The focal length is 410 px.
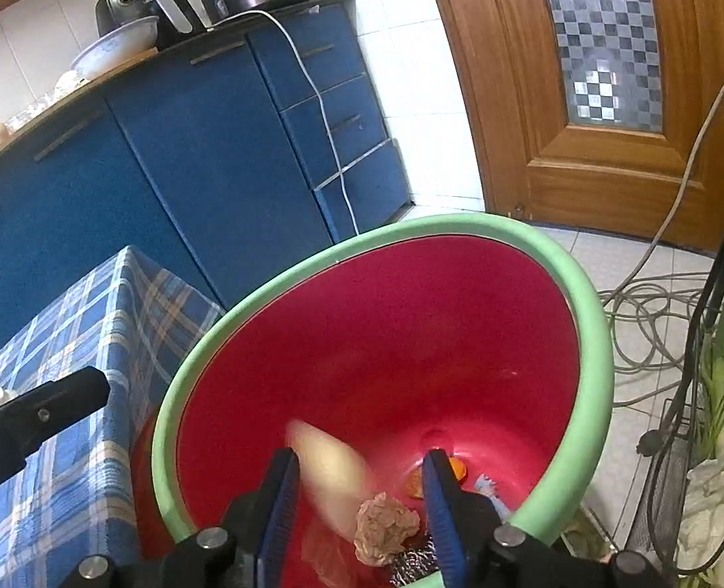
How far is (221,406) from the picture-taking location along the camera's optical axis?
260 mm

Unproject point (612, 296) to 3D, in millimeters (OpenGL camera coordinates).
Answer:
(604, 15, -859)

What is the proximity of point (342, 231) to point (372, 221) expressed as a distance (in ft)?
0.461

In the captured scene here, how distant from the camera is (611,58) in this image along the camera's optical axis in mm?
719

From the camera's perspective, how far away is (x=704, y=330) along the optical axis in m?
0.367

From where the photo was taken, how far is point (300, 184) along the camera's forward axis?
41.81 inches

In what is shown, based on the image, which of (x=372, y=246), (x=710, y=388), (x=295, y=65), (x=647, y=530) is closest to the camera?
(x=372, y=246)

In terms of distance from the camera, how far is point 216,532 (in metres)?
0.070

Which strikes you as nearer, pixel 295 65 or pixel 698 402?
pixel 698 402

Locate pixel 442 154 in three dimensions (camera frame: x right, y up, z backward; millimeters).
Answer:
(257, 457, -1260)

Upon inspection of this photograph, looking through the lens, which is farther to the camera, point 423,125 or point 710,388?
point 423,125

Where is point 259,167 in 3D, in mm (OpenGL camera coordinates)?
(-246, 316, -952)

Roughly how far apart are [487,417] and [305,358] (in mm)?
177

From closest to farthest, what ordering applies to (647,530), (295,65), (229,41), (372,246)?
(372,246) < (647,530) < (229,41) < (295,65)

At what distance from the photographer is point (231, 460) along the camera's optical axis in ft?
0.827

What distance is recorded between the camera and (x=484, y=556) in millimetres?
67

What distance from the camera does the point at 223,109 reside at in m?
0.840

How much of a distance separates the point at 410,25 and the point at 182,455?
120.4cm

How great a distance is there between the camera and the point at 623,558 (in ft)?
0.186

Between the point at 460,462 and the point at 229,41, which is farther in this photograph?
the point at 229,41

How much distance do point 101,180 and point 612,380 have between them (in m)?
0.842

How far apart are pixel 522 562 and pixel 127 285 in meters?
0.389

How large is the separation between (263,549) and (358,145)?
1.240 metres
